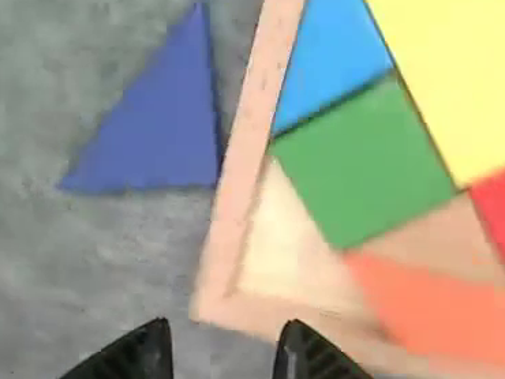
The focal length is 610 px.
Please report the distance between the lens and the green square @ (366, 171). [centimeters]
16

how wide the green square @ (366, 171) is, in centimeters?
4

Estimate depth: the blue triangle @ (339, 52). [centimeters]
15

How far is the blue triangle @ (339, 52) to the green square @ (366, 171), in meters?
0.03

